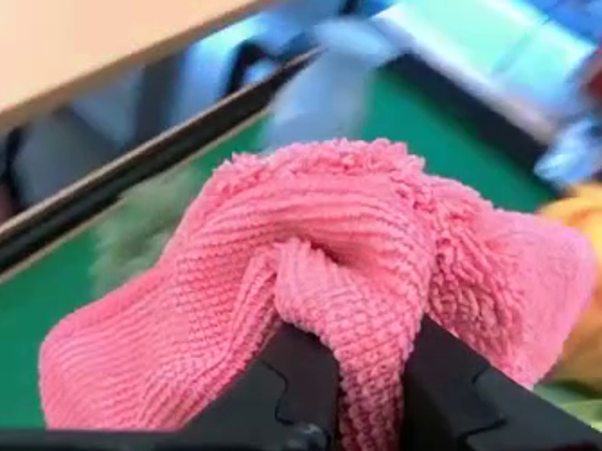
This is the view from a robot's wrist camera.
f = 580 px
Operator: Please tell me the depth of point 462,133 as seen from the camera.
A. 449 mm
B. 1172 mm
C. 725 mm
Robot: C
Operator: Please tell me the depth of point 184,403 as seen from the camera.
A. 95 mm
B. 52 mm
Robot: A
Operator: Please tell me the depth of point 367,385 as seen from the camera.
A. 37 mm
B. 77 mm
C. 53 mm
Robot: B
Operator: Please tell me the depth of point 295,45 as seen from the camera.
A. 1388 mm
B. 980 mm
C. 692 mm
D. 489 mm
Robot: C
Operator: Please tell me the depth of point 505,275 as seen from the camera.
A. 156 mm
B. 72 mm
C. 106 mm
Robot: C
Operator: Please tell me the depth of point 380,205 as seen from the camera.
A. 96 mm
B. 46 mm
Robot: A
